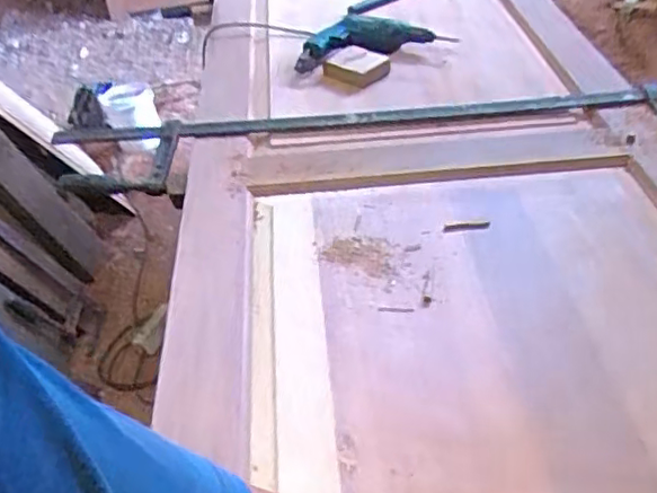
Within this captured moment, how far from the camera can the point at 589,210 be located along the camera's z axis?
39.71 inches

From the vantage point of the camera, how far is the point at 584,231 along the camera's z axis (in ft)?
3.201

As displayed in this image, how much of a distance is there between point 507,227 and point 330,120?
0.402m

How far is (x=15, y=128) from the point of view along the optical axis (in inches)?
79.27

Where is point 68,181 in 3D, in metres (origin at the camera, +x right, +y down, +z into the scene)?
(-0.870, -0.219, 2.274)

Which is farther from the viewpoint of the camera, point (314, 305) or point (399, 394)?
point (314, 305)

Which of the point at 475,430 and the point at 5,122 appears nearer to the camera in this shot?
the point at 475,430

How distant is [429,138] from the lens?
3.994 ft

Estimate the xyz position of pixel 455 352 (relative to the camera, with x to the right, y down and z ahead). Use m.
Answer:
(0.152, 0.126, 0.820)

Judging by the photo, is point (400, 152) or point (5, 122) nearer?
point (400, 152)

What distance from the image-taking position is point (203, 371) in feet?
2.906

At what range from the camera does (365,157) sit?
3.923 ft

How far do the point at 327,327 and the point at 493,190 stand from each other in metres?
0.381

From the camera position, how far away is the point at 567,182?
42.51 inches

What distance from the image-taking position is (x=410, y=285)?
0.915 metres

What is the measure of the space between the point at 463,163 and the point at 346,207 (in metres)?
0.280

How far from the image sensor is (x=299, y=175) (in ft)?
3.632

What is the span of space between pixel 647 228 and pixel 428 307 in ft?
1.140

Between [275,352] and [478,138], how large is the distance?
1.934 feet

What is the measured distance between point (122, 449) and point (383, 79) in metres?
1.155

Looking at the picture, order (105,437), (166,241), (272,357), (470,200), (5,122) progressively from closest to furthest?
(105,437), (272,357), (470,200), (5,122), (166,241)

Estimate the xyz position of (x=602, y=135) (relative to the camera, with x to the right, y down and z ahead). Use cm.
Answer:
(47.5, -19.2, 118.0)

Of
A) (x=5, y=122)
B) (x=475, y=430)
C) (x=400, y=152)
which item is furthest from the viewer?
(x=5, y=122)
